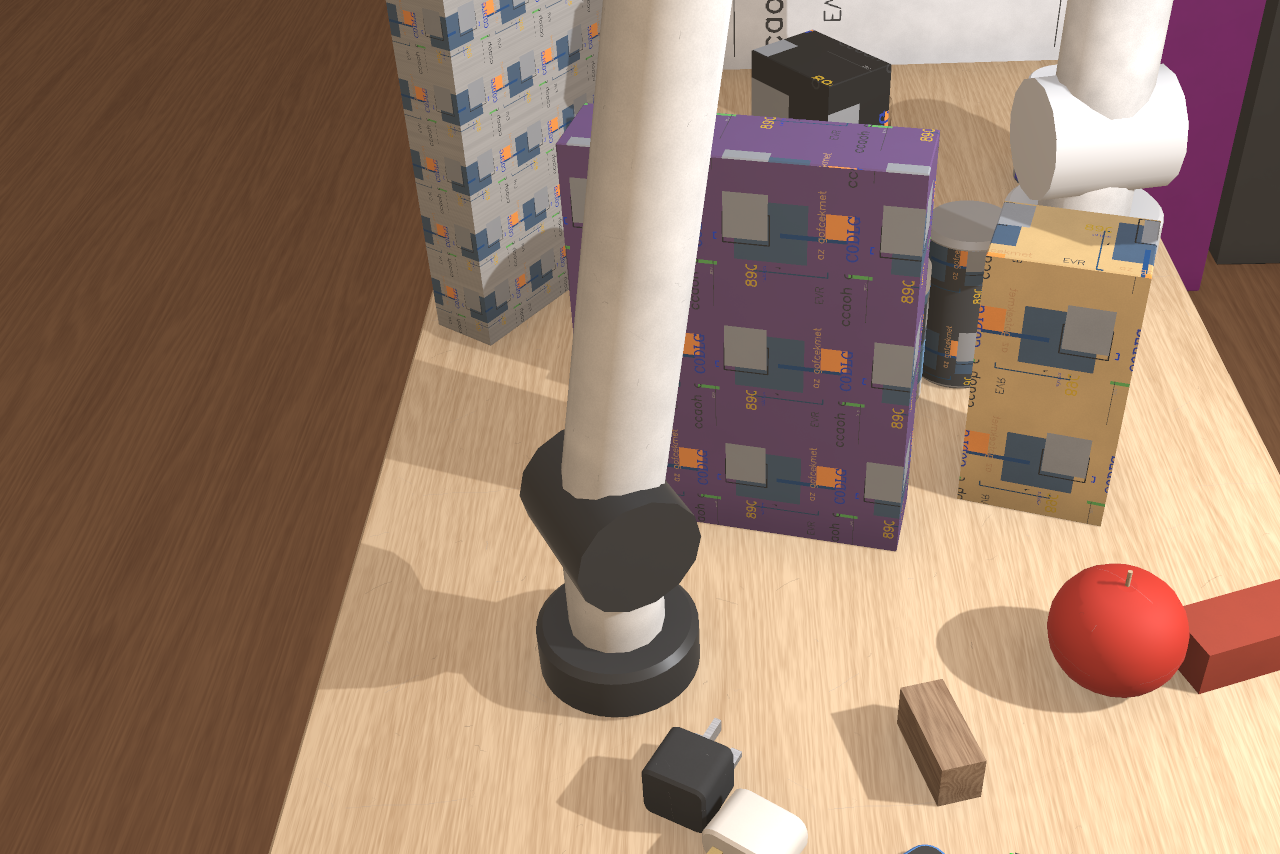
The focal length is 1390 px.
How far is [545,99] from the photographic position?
1036mm

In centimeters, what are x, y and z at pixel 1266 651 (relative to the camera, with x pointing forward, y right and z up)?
(77.3, 34.7, -12.4)

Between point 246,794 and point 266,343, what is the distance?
1.009 metres

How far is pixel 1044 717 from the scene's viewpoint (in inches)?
30.31

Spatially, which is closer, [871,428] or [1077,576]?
[1077,576]

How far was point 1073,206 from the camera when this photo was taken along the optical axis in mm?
1108

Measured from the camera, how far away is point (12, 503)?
2176mm

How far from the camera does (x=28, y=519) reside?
2.143 meters

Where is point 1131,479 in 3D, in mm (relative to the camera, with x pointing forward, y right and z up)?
(924, 326, -35)

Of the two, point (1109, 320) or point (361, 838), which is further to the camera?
point (1109, 320)

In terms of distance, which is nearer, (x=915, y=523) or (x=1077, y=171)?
(x=915, y=523)

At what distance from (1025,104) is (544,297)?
41.1 cm

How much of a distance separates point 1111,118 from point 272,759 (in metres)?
1.255

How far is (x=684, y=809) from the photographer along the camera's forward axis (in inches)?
28.08

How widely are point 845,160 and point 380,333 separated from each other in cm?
186.3

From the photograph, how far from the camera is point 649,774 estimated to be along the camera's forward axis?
0.712m

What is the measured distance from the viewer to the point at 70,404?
2.379 meters
